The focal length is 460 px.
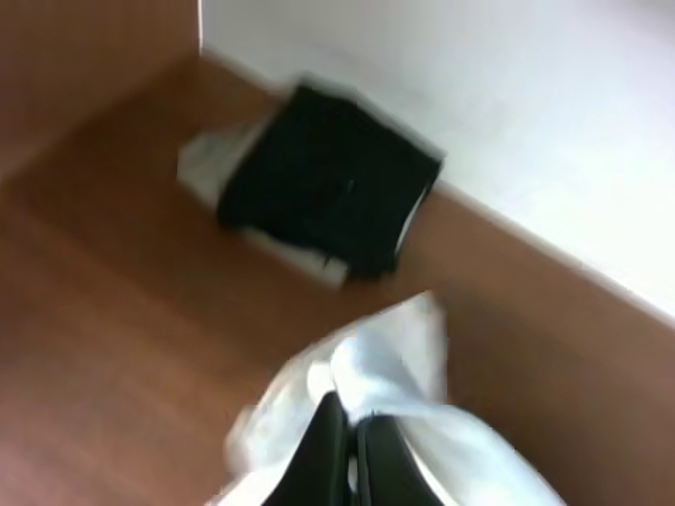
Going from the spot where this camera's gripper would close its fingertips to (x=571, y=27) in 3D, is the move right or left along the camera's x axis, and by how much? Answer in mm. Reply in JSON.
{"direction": "right", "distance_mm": 267}

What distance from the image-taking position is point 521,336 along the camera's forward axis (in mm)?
642

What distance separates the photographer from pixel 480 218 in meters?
0.74

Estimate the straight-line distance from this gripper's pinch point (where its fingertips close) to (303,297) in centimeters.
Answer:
51.3

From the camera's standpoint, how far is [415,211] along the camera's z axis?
2.191 ft

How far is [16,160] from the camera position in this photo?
616mm

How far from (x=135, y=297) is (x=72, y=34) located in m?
0.35

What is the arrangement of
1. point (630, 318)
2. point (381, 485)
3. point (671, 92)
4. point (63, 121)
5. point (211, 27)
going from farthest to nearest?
1. point (211, 27)
2. point (630, 318)
3. point (63, 121)
4. point (671, 92)
5. point (381, 485)

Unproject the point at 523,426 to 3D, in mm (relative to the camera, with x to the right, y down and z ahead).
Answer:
(240, 224, 574)

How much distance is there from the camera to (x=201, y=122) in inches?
28.42

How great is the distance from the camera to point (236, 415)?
516 mm

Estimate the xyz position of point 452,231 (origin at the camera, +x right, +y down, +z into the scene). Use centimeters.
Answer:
(18.2, -3.4, 71.6)

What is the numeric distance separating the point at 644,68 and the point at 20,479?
78.6 cm

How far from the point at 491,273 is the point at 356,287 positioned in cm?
21.9

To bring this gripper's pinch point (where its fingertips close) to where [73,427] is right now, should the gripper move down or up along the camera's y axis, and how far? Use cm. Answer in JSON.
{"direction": "down", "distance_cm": 14.7}

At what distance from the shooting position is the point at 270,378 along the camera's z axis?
0.54 m

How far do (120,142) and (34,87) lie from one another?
0.388ft

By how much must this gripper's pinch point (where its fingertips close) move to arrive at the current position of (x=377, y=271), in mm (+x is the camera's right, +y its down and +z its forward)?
(51, -8, 522)

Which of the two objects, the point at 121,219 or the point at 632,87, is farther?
the point at 121,219

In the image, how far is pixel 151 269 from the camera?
1.914 feet

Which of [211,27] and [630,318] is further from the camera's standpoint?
[211,27]

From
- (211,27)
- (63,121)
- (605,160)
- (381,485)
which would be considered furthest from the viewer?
(211,27)

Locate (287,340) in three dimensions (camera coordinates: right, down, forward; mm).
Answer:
(-61, 109, 572)

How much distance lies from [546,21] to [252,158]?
404 mm

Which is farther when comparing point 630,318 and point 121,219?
point 630,318

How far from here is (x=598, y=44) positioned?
508 millimetres

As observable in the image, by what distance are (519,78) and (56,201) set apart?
0.62 meters
